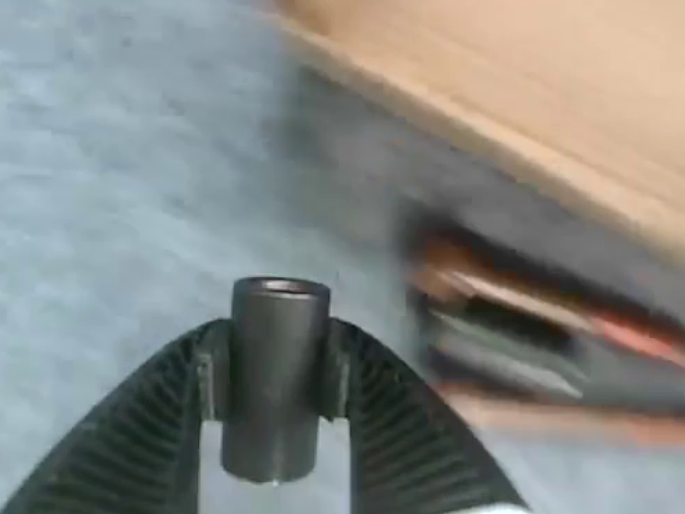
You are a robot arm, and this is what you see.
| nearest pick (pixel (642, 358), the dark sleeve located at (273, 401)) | the dark sleeve located at (273, 401) |
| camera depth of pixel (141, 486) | 8.6 centimeters |
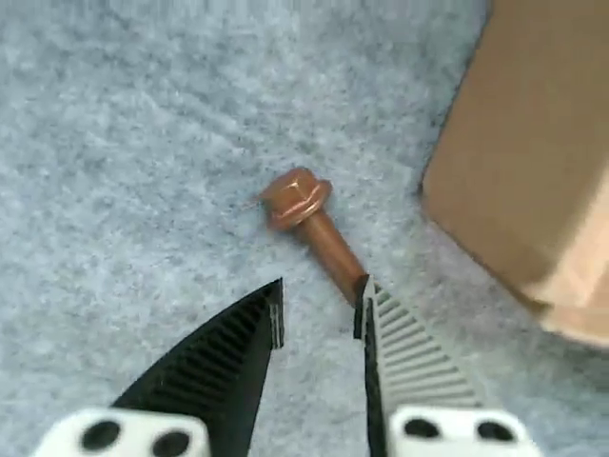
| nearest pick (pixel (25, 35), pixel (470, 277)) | pixel (25, 35) |
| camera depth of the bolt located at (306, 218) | 11.8 centimeters |
